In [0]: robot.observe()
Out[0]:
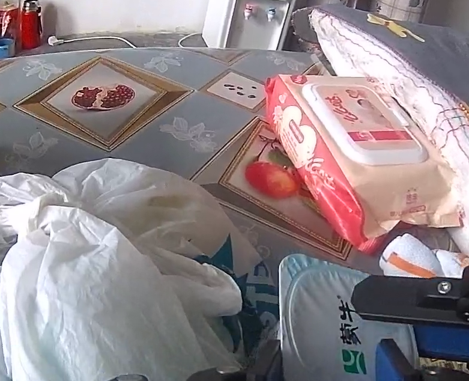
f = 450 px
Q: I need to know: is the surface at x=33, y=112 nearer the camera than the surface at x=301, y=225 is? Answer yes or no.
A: no
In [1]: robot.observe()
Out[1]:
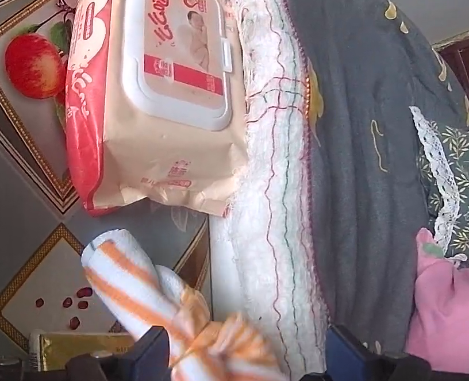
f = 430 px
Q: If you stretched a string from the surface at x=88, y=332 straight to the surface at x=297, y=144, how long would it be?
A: around 16.8 centimeters
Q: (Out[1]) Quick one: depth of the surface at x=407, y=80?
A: around 56.3 centimeters
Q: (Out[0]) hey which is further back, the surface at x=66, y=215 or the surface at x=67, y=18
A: the surface at x=67, y=18
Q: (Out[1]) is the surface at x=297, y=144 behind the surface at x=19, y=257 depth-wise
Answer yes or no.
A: yes
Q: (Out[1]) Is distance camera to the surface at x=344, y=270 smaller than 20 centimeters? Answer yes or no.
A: no
